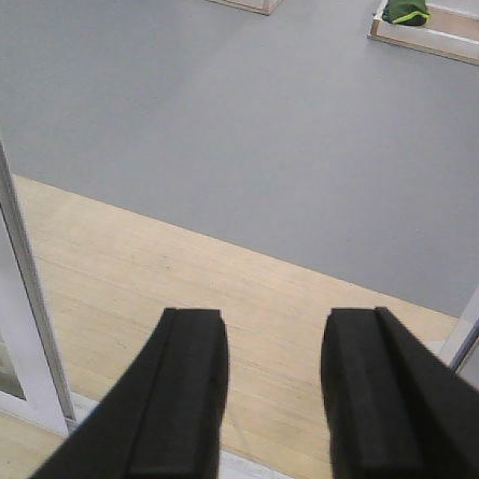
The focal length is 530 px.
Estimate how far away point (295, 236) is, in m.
1.521
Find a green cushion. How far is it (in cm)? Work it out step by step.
Position in the image: (405, 10)
Edges: (388, 2), (425, 2)
Apparent size = 425 − 388 = 37 px
Physical size ≈ 16.8 cm
Distance from the camera = focal length × physical size ÷ apparent size = 530 × 16.8 ÷ 37 = 240.6 cm
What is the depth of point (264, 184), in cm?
166.1
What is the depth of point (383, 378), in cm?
9.4
